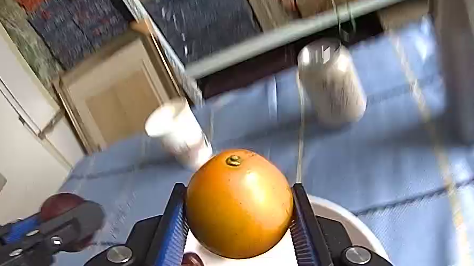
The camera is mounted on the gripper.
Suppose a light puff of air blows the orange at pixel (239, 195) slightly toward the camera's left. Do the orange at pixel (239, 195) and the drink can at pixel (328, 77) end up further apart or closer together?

Further apart.

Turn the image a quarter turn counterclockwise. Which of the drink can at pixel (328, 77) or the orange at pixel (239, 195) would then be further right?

The orange.

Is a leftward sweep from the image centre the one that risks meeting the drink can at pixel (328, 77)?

No.

